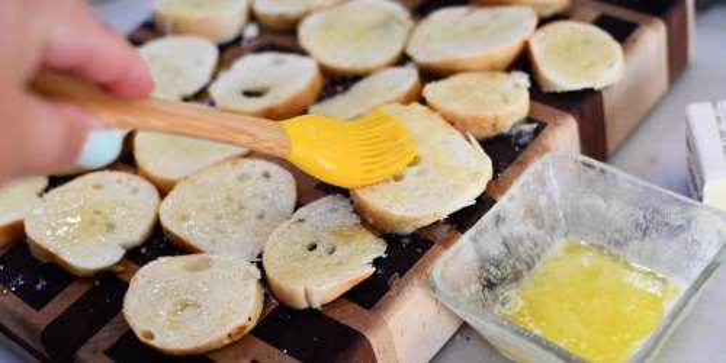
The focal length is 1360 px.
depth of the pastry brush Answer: About 21.7 in
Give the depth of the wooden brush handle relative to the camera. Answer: About 20.0 in
